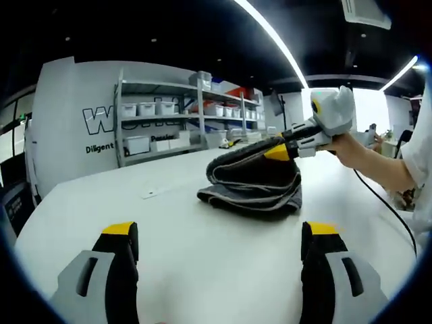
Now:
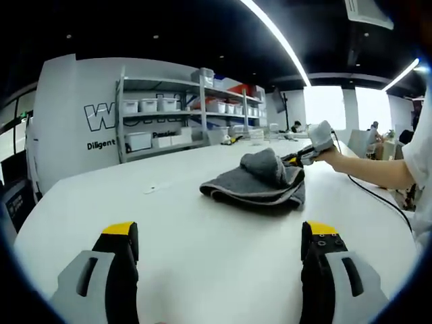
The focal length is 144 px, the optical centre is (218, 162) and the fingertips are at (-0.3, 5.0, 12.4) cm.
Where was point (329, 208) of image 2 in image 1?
[326, 211]
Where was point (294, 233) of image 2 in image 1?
[292, 237]
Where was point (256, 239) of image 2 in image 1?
[254, 244]
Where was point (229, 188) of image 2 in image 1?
[227, 195]
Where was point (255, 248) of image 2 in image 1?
[253, 252]
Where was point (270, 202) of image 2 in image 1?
[267, 208]
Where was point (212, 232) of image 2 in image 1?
[210, 237]
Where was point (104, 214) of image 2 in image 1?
[103, 219]
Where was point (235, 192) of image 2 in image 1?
[233, 199]
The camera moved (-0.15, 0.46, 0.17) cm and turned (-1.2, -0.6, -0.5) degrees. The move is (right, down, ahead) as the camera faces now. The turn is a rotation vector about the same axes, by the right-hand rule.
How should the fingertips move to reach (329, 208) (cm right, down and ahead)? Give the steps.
In image 1: (326, 211)
Lens distortion: too large to triangulate
Estimated depth ≈ 19.0 cm
Right of the camera ≈ 19.6 cm
Down from the camera ≈ 8.2 cm
From the fingertips = (right, down, depth) − fingertips = (19.6, 8.2, 19.0) − (-0.3, 5.0, 12.4) = (19.9, 3.2, 6.6) cm
Between the fingers? no
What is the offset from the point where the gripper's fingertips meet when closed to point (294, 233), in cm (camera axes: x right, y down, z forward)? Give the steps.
In image 1: (292, 237)
Lens distortion: too large to triangulate
Estimated depth ≈ 15.7 cm
Right of the camera ≈ 10.2 cm
Down from the camera ≈ 9.6 cm
From the fingertips = (right, down, depth) − fingertips = (10.2, 9.6, 15.7) − (-0.3, 5.0, 12.4) = (10.5, 4.6, 3.3) cm
Between the fingers? no
